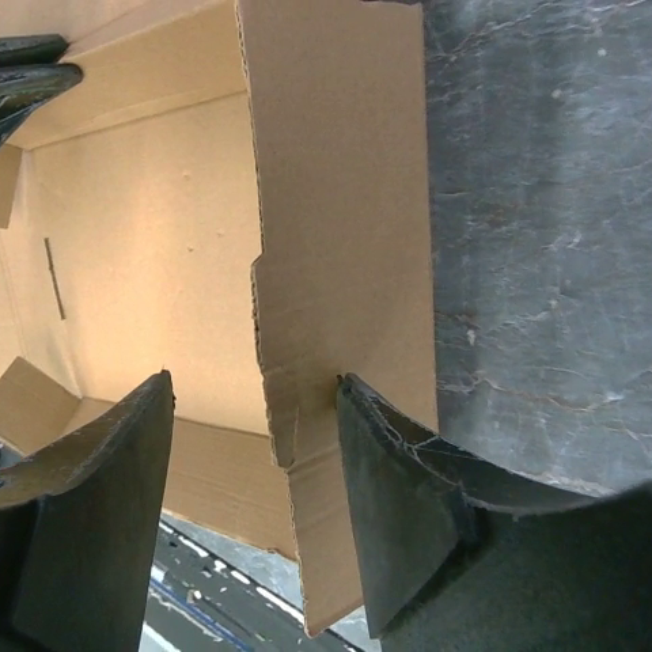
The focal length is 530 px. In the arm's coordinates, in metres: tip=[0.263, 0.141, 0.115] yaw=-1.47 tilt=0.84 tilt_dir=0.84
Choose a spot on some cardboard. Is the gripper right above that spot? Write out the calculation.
Cardboard: at (212, 209)
Going straight down, the gripper lands at: (399, 308)
Offset right in the picture ≈ -0.102 m
Offset up in the picture ≈ 0.036 m
Picture right, in the arm's axes = (cos(yaw), sin(yaw)) = (cos(-1.47), sin(-1.47)) = (0.101, -0.995)
Picture up, in the arm's axes = (-sin(yaw), cos(yaw)) = (0.995, 0.101)
Move = offset right × picture right + offset up × picture up = -0.102 × (0.101, -0.995) + 0.036 × (0.995, 0.101) = (0.026, 0.105) m
Target = tip + move = (0.263, 0.141) + (0.026, 0.105) = (0.289, 0.246) m
Length of the move = √(0.026² + 0.105²) = 0.108 m
Lined up (within 0.02 m)? 0.108 ≥ 0.02, so no
